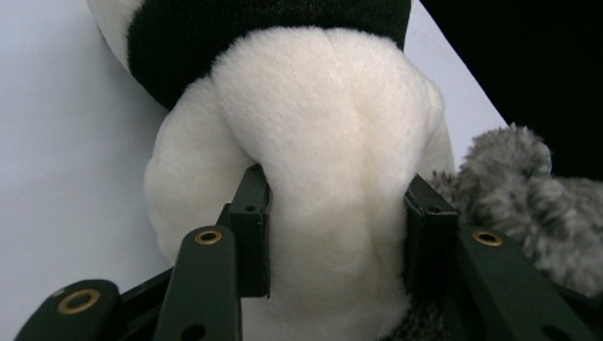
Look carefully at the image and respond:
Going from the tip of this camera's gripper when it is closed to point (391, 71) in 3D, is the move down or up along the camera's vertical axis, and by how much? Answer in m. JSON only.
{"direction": "up", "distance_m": 0.035}

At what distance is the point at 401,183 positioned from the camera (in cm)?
8.3

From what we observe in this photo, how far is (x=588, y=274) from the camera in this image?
8.4 centimetres

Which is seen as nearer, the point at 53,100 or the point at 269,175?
the point at 269,175

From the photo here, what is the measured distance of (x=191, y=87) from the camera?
0.095 meters

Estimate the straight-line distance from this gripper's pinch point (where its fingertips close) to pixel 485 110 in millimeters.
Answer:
390

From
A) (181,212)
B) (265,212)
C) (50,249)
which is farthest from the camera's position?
(50,249)

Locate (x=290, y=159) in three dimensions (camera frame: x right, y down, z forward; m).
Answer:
(-0.003, -0.003, 0.082)

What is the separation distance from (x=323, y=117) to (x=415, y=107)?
0.028 m

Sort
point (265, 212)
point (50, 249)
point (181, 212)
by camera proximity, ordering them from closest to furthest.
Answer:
point (265, 212) → point (181, 212) → point (50, 249)

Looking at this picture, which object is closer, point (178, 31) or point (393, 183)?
point (393, 183)

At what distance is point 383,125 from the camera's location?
83 millimetres

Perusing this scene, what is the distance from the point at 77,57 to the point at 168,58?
0.097 meters

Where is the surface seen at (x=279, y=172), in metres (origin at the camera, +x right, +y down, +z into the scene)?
(-0.006, 0.000, 0.083)

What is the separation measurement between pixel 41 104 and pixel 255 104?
0.441ft

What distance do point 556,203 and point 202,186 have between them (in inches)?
4.27

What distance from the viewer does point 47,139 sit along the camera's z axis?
0.146 m

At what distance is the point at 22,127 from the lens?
0.143m

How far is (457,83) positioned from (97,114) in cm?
39.9

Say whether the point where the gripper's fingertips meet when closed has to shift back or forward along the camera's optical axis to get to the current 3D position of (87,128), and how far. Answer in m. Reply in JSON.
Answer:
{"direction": "forward", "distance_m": 0.043}

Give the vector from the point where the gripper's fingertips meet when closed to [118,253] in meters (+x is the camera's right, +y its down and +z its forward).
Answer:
(-0.095, 0.031, 0.029)

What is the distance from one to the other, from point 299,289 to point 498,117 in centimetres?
44.4

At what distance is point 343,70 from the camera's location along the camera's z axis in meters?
0.082

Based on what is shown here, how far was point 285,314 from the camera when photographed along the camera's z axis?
9.1cm

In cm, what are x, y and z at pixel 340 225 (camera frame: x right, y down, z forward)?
(1.0, 1.4, 8.2)

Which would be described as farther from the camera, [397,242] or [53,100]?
[53,100]

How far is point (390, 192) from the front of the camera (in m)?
0.082
